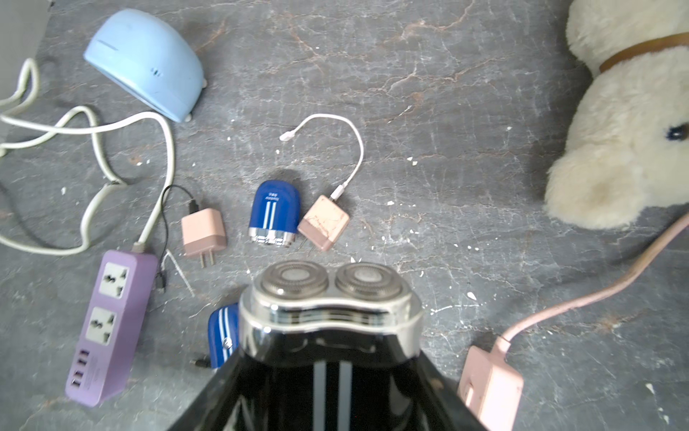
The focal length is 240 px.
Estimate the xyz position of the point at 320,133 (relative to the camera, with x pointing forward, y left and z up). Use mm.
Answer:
(302, 15, 96)

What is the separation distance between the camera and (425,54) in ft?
0.97

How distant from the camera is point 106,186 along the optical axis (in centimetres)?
28.3

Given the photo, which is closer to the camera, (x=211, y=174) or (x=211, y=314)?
(x=211, y=314)

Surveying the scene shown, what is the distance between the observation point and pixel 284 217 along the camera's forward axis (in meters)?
0.26

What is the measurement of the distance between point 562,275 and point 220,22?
51.6 cm

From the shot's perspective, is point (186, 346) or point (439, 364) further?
point (186, 346)

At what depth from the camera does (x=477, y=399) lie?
21.0 centimetres

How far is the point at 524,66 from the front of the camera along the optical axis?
276mm

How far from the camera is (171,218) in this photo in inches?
12.45

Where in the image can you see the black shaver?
[330, 299]

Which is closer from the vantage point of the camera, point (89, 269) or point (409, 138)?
point (409, 138)

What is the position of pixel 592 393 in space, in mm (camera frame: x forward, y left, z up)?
(226, -245, -155)

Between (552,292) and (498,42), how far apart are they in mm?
268

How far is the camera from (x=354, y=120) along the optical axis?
0.30m

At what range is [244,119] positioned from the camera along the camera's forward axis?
32.0 cm

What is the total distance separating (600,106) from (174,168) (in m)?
0.46

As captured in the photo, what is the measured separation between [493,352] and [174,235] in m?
0.38
